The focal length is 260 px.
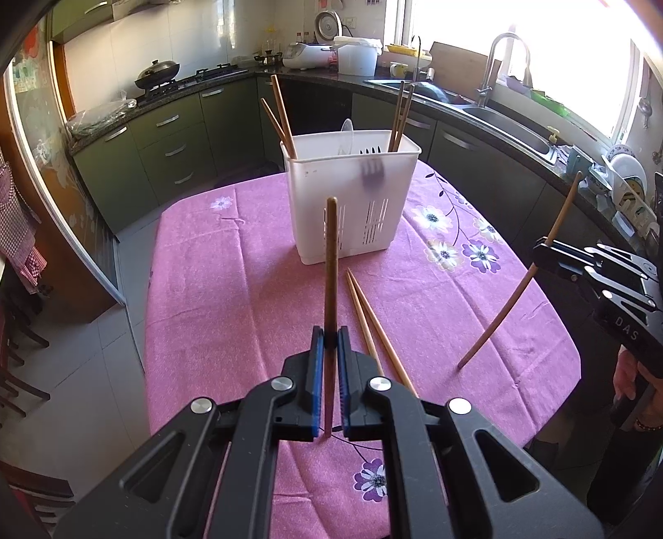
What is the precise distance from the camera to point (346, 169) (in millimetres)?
237

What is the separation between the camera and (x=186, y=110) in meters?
1.155

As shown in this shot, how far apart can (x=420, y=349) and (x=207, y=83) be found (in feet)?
5.650

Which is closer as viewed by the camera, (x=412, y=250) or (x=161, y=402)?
(x=161, y=402)

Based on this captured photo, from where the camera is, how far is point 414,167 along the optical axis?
25.7cm

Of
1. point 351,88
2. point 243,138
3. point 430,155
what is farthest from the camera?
point 243,138

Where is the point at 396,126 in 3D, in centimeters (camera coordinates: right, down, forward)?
(7.8, -17.2, 26.8)

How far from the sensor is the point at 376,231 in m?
0.325

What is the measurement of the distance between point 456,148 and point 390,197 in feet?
2.043

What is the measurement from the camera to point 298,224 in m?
0.286

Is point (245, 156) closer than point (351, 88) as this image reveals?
No

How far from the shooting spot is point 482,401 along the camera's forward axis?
0.228 metres

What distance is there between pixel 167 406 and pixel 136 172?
1.611 m

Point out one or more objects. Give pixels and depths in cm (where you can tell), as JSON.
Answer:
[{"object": "dark brown wooden chopstick", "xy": [330, 266]}, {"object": "white slotted plastic utensil caddy", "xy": [352, 199], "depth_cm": 27.1}, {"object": "pink flowered tablecloth", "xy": [231, 291], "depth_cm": 31.5}]

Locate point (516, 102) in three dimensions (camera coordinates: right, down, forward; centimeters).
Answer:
(87.9, -79.5, 77.3)

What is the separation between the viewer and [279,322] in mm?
290

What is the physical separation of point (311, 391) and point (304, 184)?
0.667ft

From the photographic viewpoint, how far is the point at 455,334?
0.930ft
